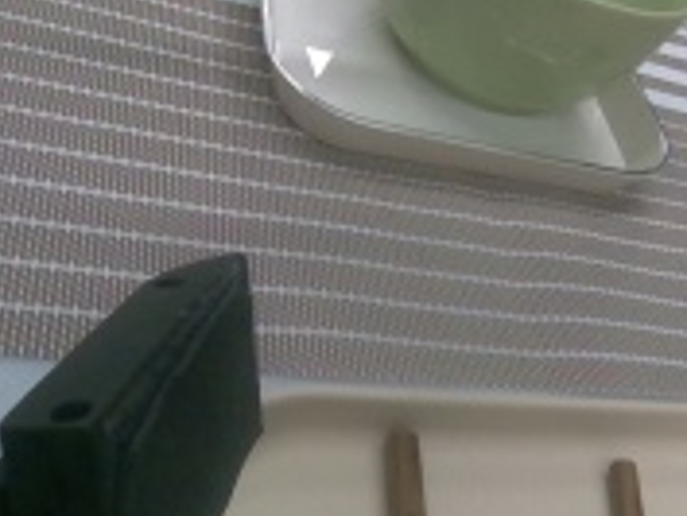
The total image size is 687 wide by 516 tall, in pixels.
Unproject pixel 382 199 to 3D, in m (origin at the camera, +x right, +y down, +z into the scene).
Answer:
(0.013, -0.018, 0.256)

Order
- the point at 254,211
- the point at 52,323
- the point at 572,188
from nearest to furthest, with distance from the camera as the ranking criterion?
the point at 52,323, the point at 254,211, the point at 572,188

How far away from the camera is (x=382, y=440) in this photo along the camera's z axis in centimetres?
19.6

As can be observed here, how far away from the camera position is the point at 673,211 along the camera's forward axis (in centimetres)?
30.7

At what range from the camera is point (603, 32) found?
24.7 centimetres

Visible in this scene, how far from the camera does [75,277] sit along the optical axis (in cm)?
20.4

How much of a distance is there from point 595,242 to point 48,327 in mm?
172

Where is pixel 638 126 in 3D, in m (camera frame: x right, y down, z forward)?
(0.113, -0.051, 0.310)

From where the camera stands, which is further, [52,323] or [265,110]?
[265,110]

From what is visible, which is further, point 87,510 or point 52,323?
point 52,323

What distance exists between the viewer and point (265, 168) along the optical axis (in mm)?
249

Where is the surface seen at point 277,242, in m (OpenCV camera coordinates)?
(-0.017, -0.004, 0.231)

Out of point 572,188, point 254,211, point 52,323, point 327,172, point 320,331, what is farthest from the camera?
point 572,188

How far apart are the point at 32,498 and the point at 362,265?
169 mm

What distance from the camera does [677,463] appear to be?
220 millimetres

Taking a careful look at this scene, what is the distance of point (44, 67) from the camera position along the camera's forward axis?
0.246m

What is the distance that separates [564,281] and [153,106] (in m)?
0.133

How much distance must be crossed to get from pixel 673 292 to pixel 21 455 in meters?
0.246

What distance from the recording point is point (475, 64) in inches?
10.77

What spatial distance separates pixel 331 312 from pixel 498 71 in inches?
4.13

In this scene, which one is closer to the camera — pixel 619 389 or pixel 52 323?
pixel 52 323

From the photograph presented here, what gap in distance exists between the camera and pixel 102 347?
0.267ft

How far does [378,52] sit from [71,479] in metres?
0.251
